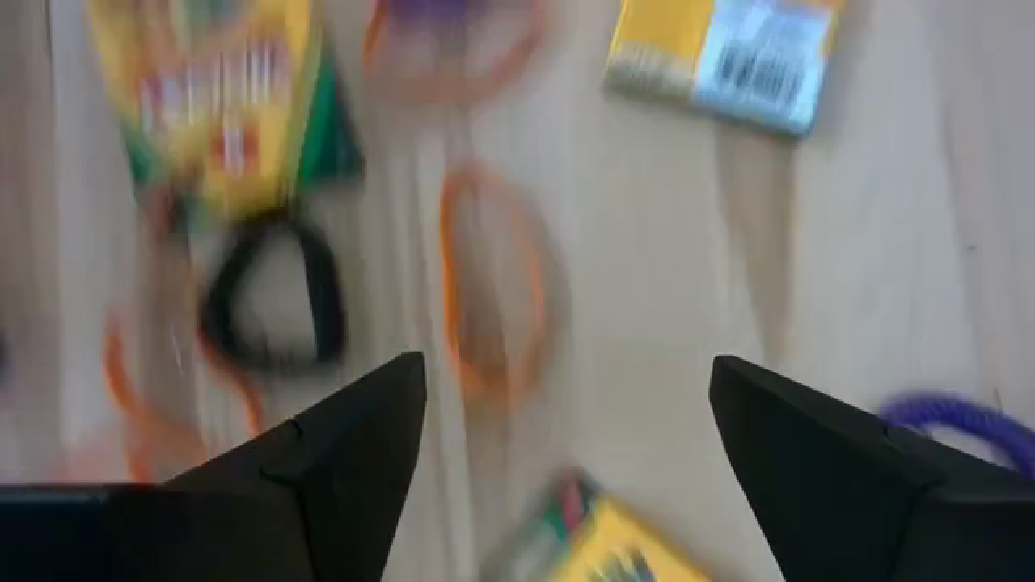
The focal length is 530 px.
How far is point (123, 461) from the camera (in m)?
0.173
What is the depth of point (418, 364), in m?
0.102
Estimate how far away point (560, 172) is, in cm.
18.6
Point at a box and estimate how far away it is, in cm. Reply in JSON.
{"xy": [217, 65], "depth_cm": 17.4}
